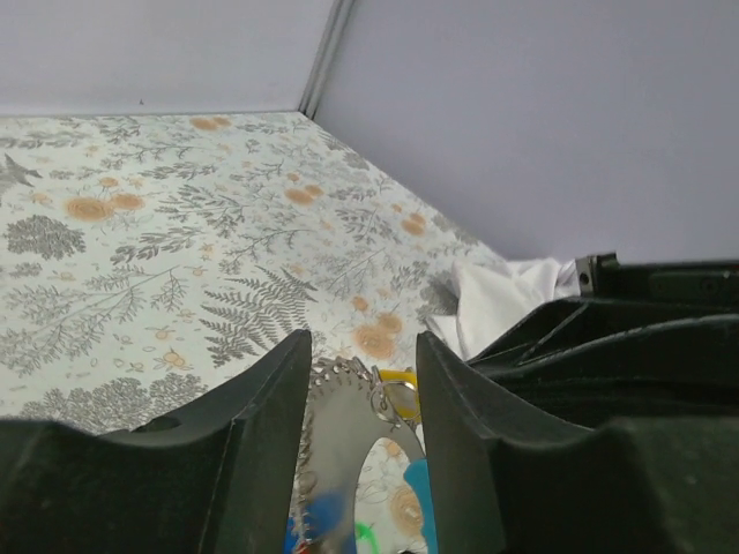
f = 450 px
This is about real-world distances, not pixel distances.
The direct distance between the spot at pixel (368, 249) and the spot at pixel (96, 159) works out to 0.335 m.
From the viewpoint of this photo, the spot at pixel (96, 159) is 0.503 m away.
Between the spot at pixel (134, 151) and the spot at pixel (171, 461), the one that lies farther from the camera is the spot at pixel (134, 151).
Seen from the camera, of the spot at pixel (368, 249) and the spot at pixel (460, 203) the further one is the spot at pixel (460, 203).
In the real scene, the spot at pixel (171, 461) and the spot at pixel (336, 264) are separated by 0.492 m, point to point.
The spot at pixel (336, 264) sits 0.536 m from the camera.
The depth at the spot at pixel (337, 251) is 0.560 m.
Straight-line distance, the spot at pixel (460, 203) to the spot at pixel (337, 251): 0.343 m.
